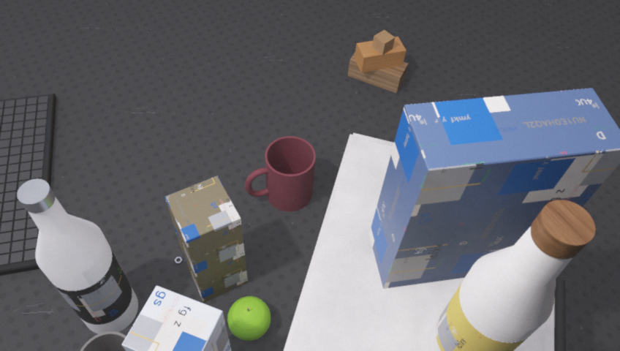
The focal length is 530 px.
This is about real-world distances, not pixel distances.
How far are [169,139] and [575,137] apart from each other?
0.723 metres

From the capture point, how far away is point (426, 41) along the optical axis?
1.148 m

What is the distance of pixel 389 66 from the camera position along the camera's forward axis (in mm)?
1031

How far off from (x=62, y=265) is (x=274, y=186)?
339 mm

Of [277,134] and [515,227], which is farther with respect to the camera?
[277,134]

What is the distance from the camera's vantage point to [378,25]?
1.173m

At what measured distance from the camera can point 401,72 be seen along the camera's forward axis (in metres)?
1.027

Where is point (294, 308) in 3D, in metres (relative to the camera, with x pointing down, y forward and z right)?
(0.194, 0.782, -0.023)

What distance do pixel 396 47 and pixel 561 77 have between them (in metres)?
0.367

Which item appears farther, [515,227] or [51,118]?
[51,118]

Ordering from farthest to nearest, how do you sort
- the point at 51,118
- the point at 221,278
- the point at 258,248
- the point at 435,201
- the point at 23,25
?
the point at 23,25
the point at 51,118
the point at 258,248
the point at 221,278
the point at 435,201

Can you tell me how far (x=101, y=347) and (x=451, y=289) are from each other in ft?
1.392

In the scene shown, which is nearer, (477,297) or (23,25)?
(477,297)

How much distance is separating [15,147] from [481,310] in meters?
0.834

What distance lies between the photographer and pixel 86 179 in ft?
2.944

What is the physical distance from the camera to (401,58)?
102.1 cm

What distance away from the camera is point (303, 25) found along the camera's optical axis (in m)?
1.159

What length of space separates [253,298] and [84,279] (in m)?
0.225

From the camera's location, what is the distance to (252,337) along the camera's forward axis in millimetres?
721

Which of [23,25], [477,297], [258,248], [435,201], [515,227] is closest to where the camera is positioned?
[477,297]

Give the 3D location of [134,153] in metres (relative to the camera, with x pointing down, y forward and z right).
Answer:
(-0.038, 0.934, -0.308)

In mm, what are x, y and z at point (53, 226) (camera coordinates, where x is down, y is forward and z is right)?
(53, 554, -267)

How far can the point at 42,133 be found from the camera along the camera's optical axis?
0.929 metres
